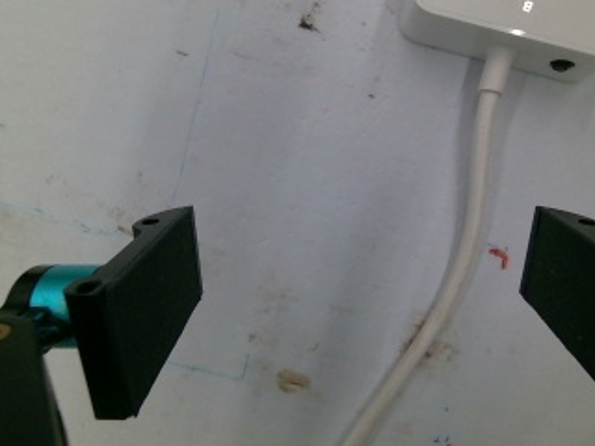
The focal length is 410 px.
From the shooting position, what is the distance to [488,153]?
0.164 m

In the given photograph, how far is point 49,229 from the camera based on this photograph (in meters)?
0.202

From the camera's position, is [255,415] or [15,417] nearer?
[15,417]

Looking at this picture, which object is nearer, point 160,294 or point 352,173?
point 160,294

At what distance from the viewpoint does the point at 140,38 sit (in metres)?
0.189

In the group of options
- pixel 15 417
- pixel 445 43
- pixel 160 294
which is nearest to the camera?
pixel 15 417

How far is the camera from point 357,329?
18.8 centimetres

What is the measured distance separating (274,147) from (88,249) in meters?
0.102

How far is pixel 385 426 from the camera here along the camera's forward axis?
0.622 ft

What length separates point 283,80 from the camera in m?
0.183

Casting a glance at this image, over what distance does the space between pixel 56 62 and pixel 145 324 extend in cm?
17.0

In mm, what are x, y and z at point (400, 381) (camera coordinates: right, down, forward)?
(48, 74, 184)

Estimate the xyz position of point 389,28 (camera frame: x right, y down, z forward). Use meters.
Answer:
(0.041, -0.086, 0.176)

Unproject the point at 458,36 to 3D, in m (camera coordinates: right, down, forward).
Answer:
(0.065, -0.075, 0.157)

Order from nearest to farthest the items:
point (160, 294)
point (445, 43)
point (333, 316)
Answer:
point (160, 294) → point (445, 43) → point (333, 316)

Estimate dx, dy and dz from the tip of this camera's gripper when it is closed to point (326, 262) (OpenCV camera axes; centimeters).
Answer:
(-0.4, 1.1, 7.5)

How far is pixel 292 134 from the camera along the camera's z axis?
0.185 m

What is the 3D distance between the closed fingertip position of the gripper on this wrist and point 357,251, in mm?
74

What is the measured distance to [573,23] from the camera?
0.141 meters

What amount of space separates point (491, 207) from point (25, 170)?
220 millimetres

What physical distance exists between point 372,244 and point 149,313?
121 mm

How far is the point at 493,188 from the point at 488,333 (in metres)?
0.067

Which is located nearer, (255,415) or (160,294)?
(160,294)

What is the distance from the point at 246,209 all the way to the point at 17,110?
4.66 inches

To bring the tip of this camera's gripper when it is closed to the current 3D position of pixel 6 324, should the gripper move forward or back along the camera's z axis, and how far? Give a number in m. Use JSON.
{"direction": "back", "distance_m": 0.045}

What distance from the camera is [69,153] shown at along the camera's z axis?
0.649 feet

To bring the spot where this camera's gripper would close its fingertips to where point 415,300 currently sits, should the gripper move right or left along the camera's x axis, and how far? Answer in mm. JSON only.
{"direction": "right", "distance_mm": 37}
